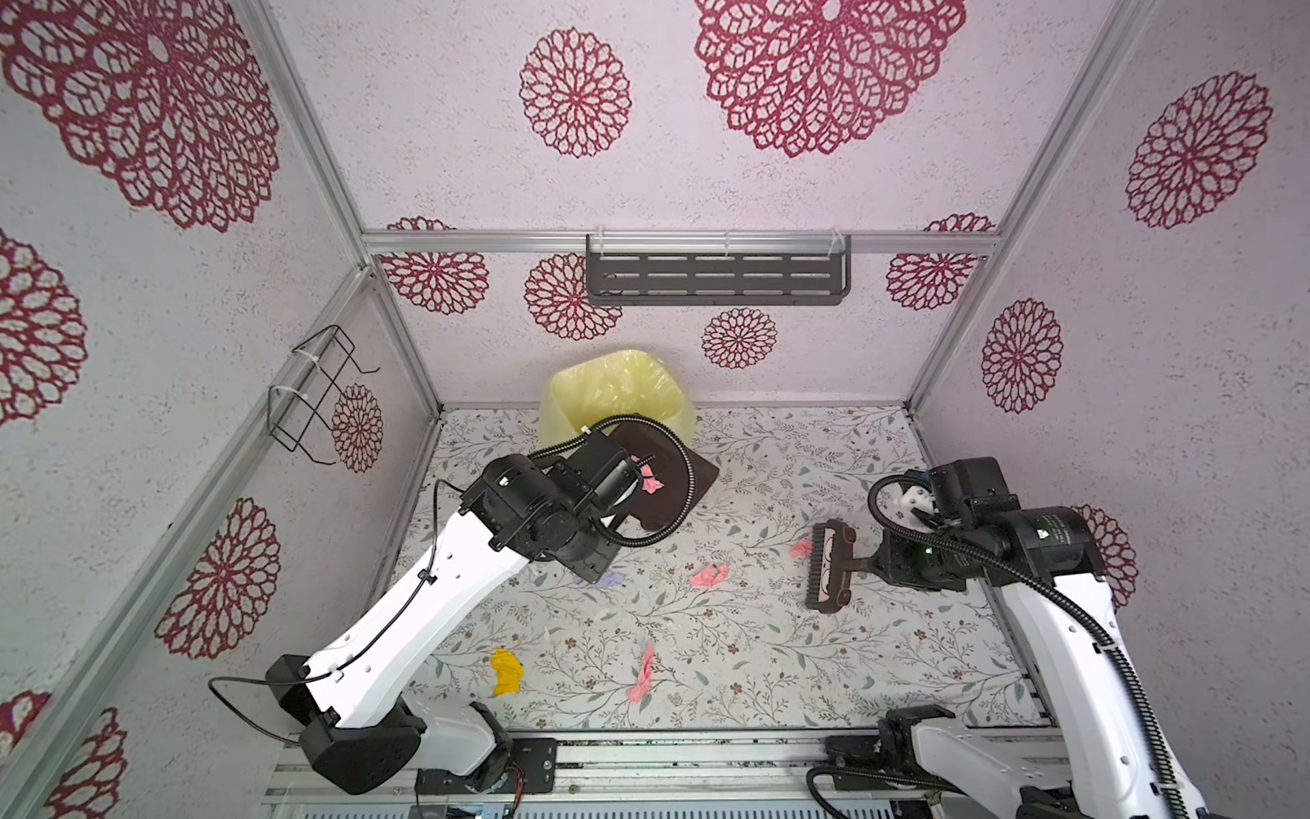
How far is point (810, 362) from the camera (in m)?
1.199
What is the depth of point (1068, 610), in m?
0.416
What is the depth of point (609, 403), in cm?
101.4
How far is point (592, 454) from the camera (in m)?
0.492
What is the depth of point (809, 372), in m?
1.220
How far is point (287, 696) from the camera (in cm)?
38.8
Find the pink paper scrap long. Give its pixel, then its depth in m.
(637, 694), 0.814 m
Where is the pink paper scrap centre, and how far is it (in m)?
(713, 575), 0.946 m
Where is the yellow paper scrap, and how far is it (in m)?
(510, 671), 0.834 m
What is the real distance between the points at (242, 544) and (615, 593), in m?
0.563
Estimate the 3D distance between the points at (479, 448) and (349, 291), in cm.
40.2
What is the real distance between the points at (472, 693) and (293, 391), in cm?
53.9
